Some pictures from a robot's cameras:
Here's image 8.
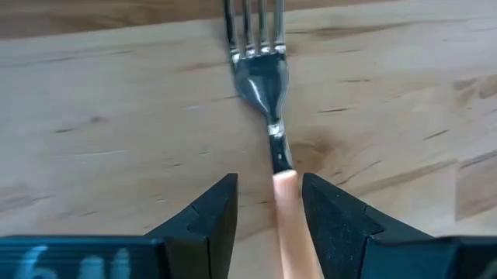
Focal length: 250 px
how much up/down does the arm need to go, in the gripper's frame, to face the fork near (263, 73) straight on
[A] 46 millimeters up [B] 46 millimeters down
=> [A] 46 millimeters up
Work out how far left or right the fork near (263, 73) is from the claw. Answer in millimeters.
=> 5 millimeters left
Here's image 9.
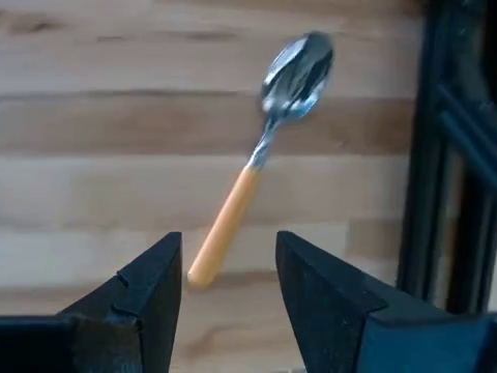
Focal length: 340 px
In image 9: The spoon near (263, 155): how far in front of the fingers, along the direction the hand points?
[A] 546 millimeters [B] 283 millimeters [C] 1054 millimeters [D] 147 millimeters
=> [D] 147 millimeters
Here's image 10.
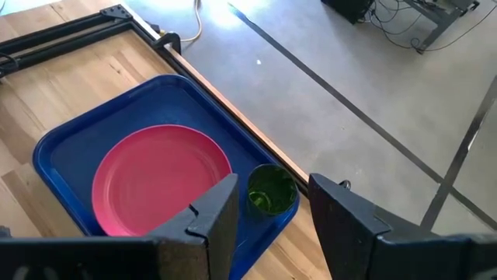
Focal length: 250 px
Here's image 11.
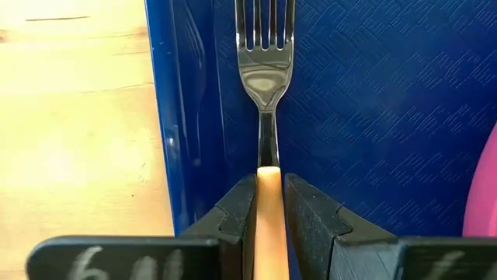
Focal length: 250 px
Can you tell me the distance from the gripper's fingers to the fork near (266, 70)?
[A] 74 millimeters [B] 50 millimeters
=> [B] 50 millimeters
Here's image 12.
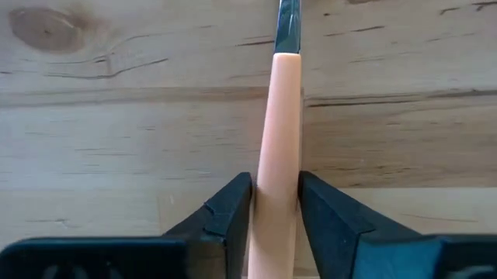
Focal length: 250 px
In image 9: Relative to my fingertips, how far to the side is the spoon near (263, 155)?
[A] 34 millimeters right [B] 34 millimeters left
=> [A] 34 millimeters right
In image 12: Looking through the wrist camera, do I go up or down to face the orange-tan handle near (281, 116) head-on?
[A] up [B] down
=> [A] up
